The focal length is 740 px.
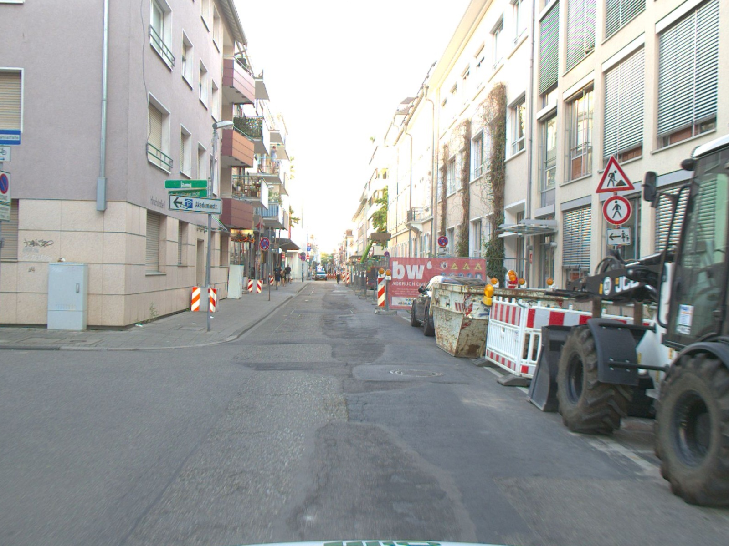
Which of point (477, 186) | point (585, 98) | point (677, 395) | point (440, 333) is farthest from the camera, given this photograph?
point (477, 186)

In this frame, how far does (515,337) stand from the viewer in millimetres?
10710

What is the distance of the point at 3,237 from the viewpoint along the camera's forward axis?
647 inches

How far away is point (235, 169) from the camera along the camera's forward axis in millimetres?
36903

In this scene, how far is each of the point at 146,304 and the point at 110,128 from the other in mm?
4292

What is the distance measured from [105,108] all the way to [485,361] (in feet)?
32.9

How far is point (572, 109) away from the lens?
2221cm

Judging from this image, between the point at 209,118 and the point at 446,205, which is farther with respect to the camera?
the point at 446,205

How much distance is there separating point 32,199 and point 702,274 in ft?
48.2

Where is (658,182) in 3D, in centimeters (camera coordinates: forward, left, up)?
(627, -247, 73)

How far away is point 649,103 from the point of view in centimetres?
1645

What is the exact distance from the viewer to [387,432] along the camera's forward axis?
22.6ft

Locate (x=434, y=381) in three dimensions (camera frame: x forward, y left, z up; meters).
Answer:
(9.93, -0.94, -1.38)

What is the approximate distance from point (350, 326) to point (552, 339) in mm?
11339

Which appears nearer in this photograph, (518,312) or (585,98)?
(518,312)

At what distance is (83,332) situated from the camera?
623 inches

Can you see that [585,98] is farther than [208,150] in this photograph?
No

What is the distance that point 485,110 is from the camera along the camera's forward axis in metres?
30.4

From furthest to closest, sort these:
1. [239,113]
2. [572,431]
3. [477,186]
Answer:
[239,113] → [477,186] → [572,431]

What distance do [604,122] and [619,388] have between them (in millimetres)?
13844

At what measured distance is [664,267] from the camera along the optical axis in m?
6.91

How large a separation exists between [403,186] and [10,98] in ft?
177

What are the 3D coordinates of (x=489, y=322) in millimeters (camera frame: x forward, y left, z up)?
(12734, -2142, -814)
